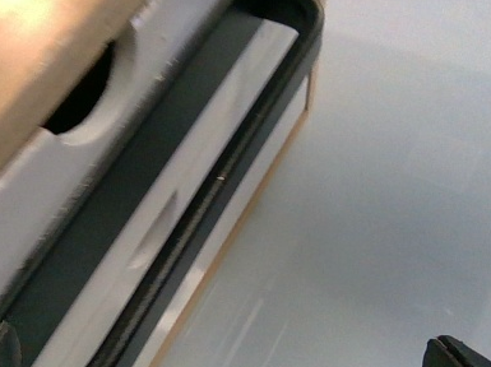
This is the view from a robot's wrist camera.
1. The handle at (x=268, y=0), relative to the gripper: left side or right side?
Right
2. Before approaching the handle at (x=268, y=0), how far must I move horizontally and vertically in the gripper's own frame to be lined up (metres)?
Right by 0.025 m; up by 0.053 m
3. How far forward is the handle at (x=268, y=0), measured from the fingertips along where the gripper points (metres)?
0.124 m
